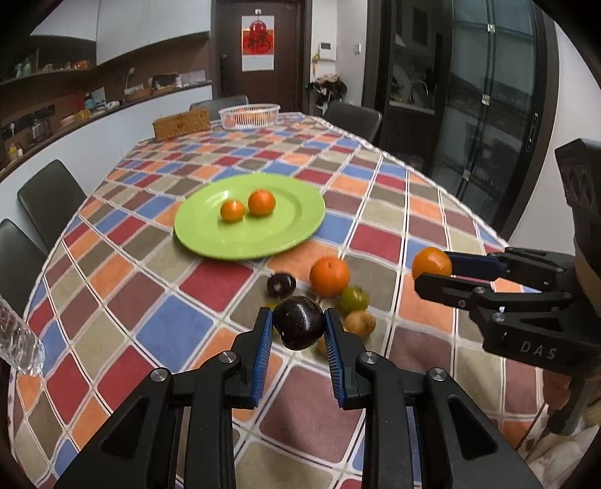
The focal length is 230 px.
Prompt: Which way does the wicker box at pixel 195,121 travel if it's shoved outward, away from the photo's middle, left or right?
Response: left

Prompt: If the robot grabbed at the view's centre and missed the wicker box at pixel 195,121, which way should the next attempt move, right or left?
Response: left

